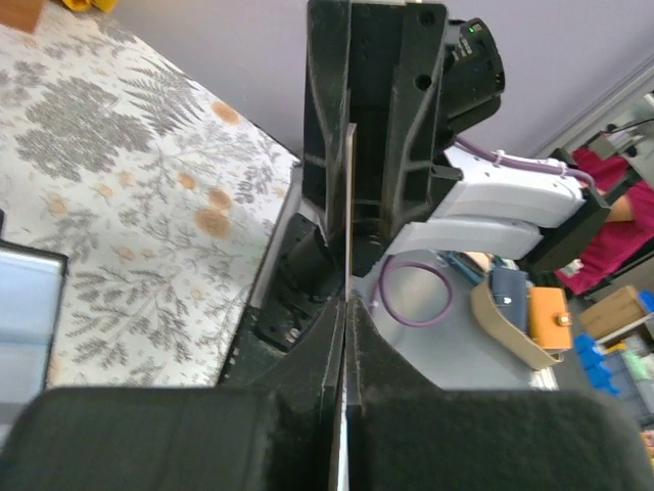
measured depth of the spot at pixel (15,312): 29.1cm
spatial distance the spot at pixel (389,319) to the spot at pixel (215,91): 40.7cm
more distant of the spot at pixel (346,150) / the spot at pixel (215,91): the spot at pixel (215,91)
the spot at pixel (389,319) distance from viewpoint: 56.3cm
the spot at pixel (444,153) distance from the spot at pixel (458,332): 36.1cm
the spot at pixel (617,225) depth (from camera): 140.2cm
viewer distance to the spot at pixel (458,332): 65.6cm
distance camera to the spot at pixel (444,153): 38.1cm
